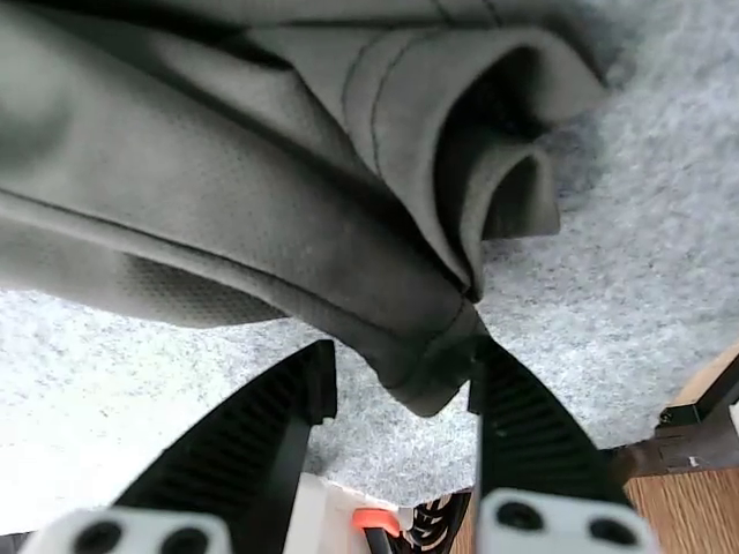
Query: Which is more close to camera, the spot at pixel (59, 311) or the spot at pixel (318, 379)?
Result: Closer: the spot at pixel (318, 379)
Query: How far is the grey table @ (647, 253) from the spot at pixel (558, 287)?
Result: Estimated: 24 millimetres.
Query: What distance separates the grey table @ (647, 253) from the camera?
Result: Looks like 138 millimetres.
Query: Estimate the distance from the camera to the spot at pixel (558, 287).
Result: Maybe 150 millimetres.
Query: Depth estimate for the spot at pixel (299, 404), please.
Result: 113 millimetres, roughly.
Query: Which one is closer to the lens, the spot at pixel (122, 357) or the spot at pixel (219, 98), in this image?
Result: Should be the spot at pixel (219, 98).
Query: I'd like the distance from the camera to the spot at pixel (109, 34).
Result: Somewhere near 97 millimetres.
